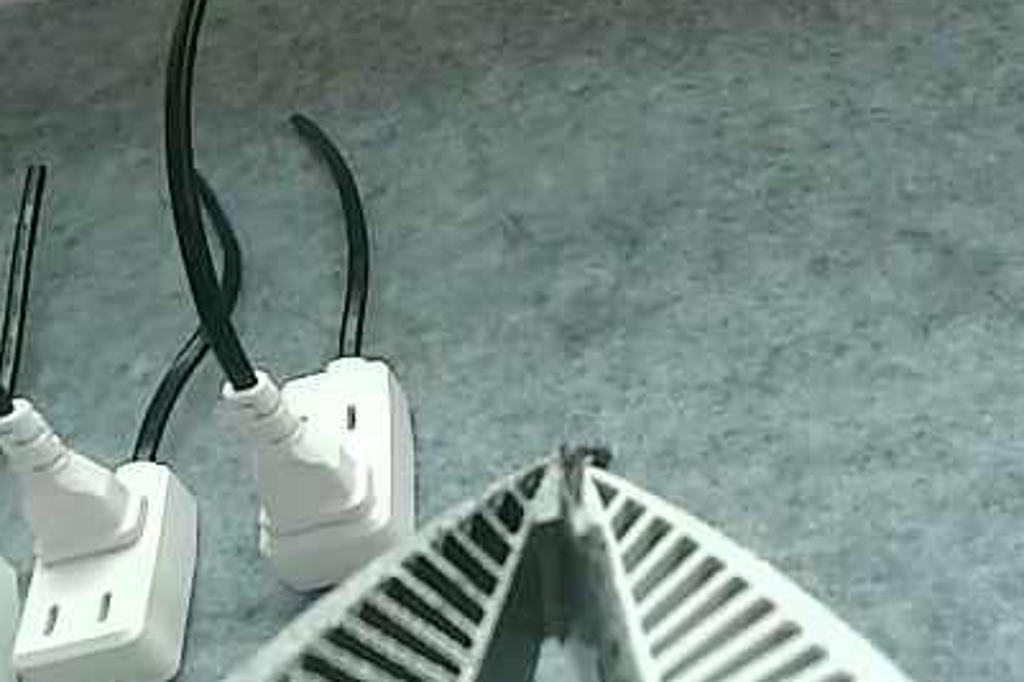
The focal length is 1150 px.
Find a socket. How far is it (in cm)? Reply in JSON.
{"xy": [103, 619], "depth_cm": 24.1}
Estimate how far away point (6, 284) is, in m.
0.36
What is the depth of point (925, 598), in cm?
22.4
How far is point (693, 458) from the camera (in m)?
0.26
